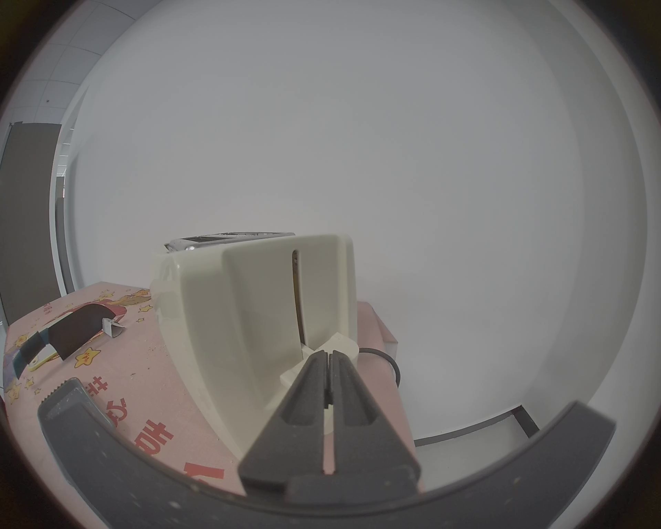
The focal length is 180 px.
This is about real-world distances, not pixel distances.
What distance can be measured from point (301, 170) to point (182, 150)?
30.4 centimetres

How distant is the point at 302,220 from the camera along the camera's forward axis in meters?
0.32

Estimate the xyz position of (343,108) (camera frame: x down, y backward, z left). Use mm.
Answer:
(-289, -268, -22)

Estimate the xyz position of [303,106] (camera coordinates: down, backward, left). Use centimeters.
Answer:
(-29.7, -26.9, 5.2)

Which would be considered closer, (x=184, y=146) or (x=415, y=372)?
(x=184, y=146)

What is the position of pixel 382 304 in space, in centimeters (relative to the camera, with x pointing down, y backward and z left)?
(8.8, -36.9, -10.9)

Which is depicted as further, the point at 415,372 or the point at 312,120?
the point at 415,372

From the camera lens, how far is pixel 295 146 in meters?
0.29

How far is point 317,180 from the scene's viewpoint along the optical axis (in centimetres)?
30.7

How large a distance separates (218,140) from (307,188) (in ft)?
0.74

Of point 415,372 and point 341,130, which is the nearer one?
point 341,130

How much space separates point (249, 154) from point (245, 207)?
4.05 inches

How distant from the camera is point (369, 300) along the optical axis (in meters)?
0.37

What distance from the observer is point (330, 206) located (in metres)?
0.32

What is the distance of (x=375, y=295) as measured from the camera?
36.4 centimetres

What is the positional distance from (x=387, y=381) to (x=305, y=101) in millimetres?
467

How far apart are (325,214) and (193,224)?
11.30 inches

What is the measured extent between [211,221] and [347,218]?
277 mm

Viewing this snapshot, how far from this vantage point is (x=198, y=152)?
0.29 metres

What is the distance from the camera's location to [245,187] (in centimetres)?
30.5

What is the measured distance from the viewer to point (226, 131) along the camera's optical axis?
282mm
